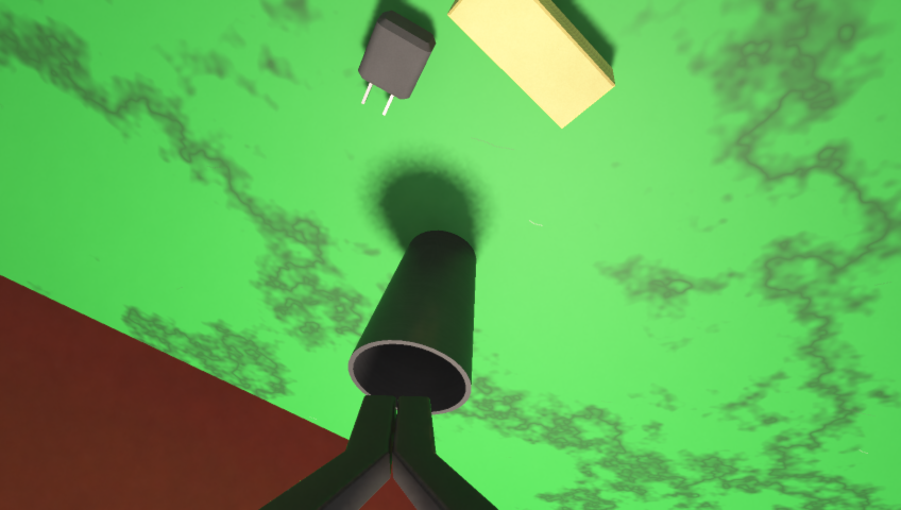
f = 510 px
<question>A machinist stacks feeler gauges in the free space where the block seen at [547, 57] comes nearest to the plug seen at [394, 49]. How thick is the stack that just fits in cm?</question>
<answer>about 1.8 cm</answer>
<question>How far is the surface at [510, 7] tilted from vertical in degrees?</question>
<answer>about 90°</answer>
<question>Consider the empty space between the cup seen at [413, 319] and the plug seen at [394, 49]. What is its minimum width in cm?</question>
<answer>about 9.1 cm</answer>
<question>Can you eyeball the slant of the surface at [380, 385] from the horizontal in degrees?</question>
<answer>about 84°</answer>
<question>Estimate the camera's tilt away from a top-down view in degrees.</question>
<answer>about 43°</answer>
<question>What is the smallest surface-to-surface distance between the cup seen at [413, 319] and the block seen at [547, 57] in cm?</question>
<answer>about 10.9 cm</answer>
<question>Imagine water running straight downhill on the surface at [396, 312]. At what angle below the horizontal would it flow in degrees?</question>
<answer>about 84°</answer>
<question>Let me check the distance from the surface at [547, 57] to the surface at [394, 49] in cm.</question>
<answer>about 7.4 cm</answer>
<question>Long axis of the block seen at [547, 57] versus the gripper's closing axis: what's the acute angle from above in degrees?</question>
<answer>about 39°</answer>
